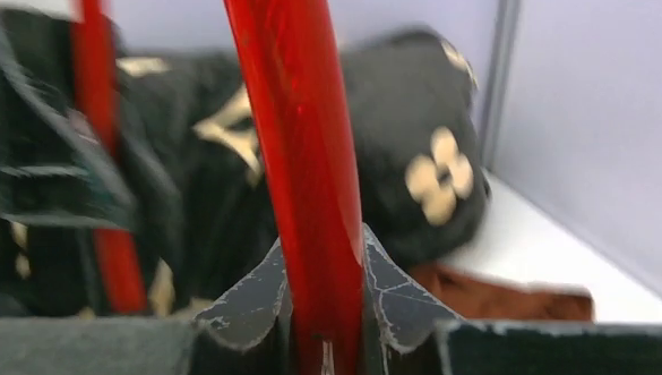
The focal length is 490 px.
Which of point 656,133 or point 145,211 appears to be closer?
point 145,211

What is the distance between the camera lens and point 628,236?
0.68 meters

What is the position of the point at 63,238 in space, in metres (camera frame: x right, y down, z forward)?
(-0.277, 0.053, 0.508)

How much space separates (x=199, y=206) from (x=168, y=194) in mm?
319

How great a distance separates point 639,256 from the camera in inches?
26.43

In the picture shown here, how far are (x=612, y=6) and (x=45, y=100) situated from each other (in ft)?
2.26

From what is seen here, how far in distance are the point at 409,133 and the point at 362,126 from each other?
6.1cm

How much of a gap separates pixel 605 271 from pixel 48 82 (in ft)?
2.28

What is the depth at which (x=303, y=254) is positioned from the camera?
3.43 inches

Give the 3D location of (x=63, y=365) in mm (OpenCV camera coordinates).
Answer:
(-18, 12, 33)

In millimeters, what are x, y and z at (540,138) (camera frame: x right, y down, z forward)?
(349, -81, 807)

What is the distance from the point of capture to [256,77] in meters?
0.07

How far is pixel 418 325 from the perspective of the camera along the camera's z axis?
0.07 m

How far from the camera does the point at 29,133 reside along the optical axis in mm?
228

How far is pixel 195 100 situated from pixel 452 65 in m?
0.38

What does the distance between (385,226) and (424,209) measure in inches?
2.15

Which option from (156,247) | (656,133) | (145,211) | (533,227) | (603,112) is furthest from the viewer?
(533,227)

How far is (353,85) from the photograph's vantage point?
595 millimetres

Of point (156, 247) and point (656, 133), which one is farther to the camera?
point (656, 133)

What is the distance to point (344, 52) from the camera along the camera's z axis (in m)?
0.65

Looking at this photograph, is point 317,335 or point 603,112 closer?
point 317,335

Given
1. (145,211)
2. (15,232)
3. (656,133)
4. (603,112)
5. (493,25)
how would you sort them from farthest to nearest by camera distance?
(493,25), (603,112), (656,133), (15,232), (145,211)

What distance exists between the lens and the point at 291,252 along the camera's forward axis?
88 millimetres
